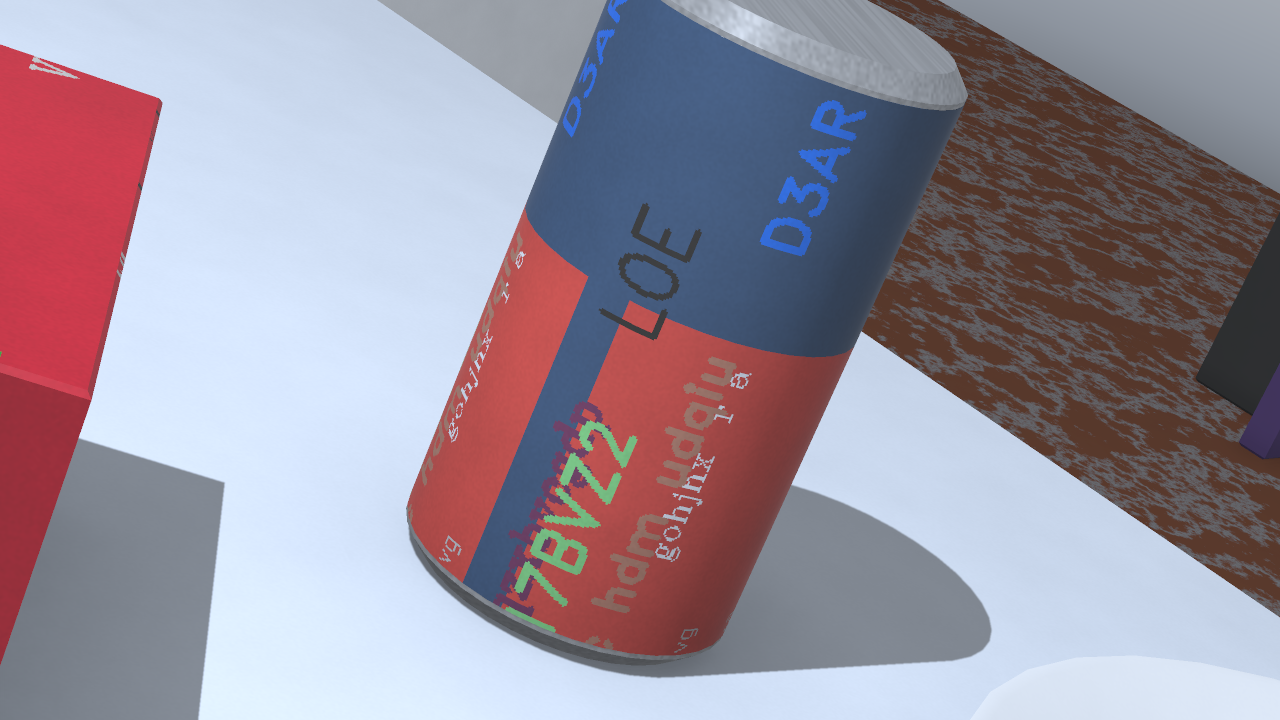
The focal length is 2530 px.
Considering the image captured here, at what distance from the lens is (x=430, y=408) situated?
21.30 inches

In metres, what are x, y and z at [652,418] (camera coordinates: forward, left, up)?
(0.441, -0.002, -0.010)

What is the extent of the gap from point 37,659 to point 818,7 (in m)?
0.176

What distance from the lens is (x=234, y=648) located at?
0.418 meters

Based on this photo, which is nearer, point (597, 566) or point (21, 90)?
point (21, 90)

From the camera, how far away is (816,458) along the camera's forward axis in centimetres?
60.4

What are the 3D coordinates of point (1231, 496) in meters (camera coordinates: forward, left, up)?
(3.159, -0.740, -0.171)

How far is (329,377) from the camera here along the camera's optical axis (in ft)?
1.756

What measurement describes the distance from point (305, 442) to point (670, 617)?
0.088 m

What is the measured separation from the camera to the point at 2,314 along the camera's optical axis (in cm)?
31.4

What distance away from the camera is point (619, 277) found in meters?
0.436

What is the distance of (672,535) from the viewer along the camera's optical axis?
451 mm

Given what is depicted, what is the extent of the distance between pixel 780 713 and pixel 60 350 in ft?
0.660

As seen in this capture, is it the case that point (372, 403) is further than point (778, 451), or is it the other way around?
point (372, 403)

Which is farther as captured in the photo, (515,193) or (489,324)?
(515,193)

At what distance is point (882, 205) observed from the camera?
17.20 inches

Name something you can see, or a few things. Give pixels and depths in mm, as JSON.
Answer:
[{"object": "can", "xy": [677, 315], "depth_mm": 435}]

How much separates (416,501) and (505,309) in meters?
0.044
